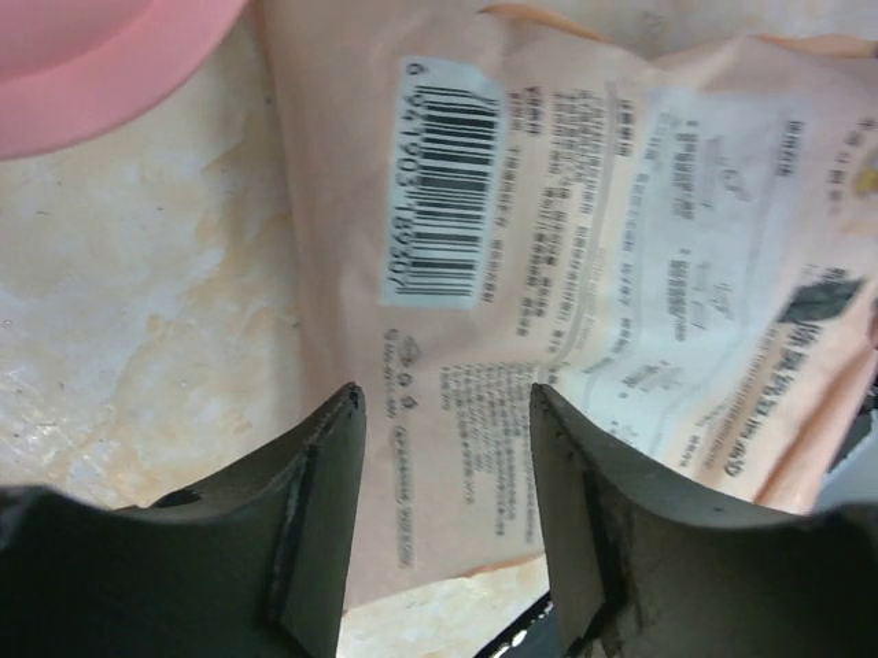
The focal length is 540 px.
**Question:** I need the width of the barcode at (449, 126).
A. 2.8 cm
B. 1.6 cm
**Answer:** A

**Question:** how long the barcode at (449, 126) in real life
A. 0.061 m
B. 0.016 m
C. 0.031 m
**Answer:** A

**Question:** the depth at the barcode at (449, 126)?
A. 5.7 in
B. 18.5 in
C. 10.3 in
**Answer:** A

